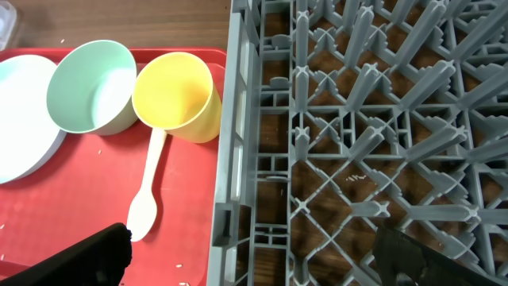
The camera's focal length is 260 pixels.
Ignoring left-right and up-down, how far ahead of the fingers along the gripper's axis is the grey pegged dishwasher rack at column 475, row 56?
0.200 m in the pointing direction.
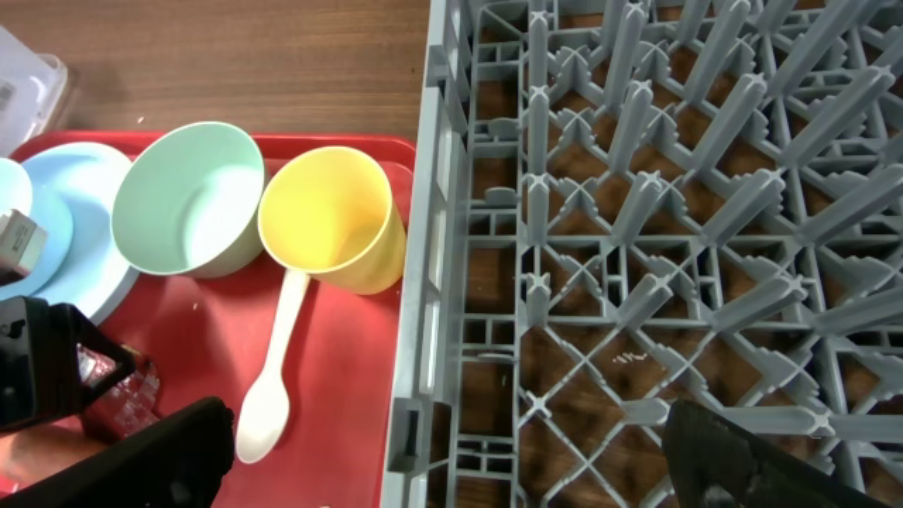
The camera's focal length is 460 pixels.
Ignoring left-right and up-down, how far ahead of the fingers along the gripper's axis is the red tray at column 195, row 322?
0.210 m in the pointing direction.
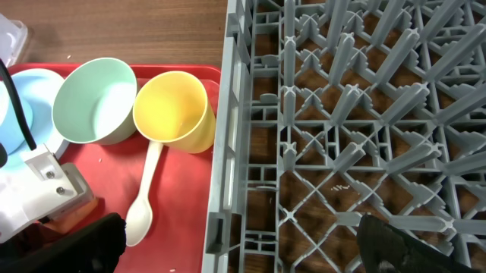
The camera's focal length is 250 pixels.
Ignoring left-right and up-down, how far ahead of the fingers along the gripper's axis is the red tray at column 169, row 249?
0.126 m in the pointing direction.
